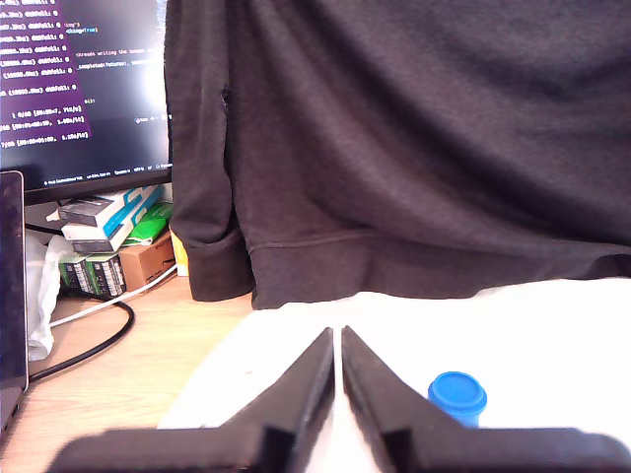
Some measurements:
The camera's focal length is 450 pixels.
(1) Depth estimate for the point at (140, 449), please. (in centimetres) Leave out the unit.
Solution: 5.5
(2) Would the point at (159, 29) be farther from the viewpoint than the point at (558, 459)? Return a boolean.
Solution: True
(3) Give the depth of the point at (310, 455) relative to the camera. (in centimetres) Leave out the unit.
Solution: 8.8
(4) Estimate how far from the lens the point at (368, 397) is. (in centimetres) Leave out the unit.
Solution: 8.8
